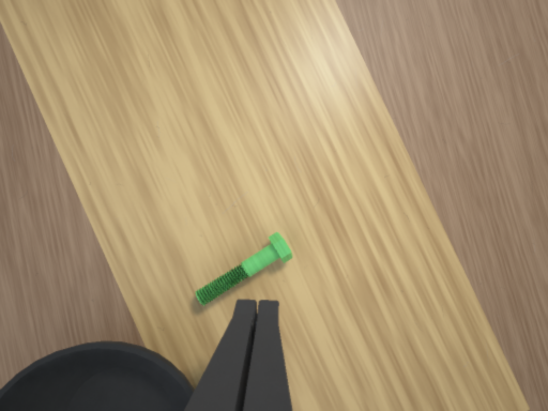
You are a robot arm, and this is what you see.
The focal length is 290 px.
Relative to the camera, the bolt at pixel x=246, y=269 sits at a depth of 19.8 cm.
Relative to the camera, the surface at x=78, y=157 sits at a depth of 20.6 cm.
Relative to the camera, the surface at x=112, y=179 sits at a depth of 20.8 cm.
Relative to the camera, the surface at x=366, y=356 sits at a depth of 21.7 cm.
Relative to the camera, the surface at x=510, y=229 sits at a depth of 23.6 cm.
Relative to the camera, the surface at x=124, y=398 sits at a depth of 19.4 cm.
